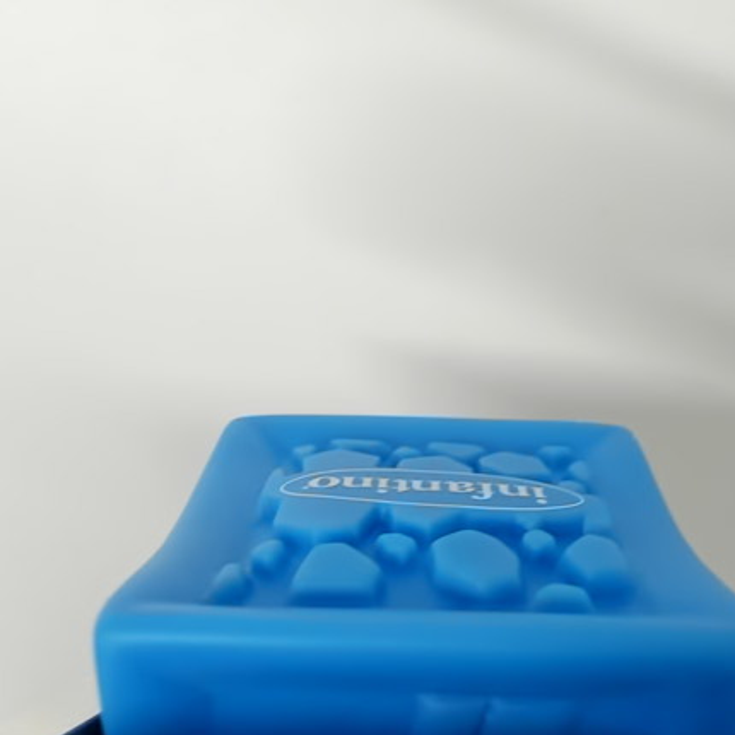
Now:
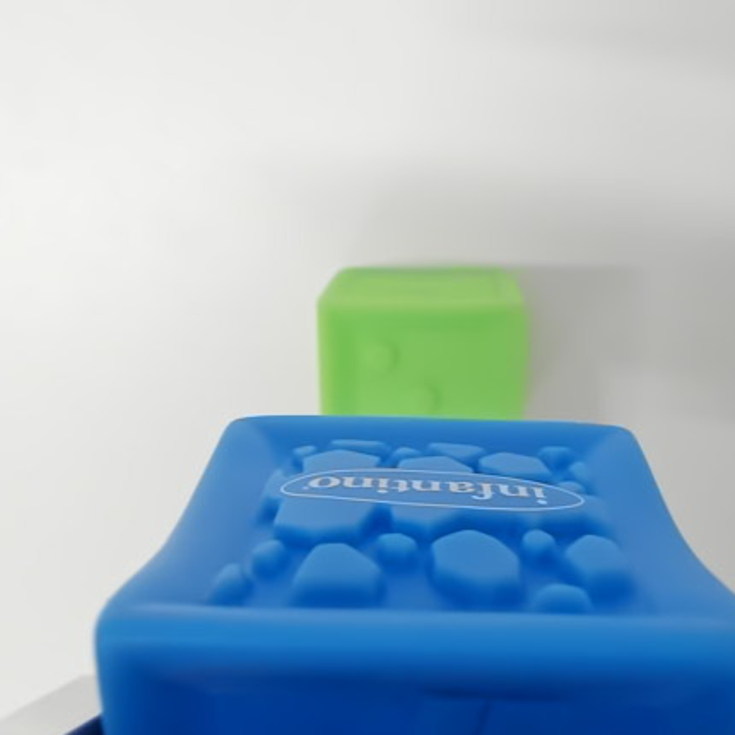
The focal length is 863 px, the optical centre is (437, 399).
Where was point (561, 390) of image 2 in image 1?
out of view
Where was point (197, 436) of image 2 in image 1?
out of view
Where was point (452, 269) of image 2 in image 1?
out of view
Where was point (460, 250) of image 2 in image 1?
out of view
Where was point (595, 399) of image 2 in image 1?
out of view
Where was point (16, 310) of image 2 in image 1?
out of view
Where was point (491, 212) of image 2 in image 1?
out of view
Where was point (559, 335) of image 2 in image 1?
out of view
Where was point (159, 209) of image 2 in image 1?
out of view
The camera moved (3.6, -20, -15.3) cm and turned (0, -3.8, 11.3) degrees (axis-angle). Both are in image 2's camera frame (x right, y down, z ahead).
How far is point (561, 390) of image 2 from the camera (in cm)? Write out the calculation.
Same point in image 1: out of view, so can't triangulate
Estimated depth ≈ 27.6 cm
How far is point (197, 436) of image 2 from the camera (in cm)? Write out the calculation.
Same point in image 1: out of view, so can't triangulate
Estimated depth ≈ 28.1 cm
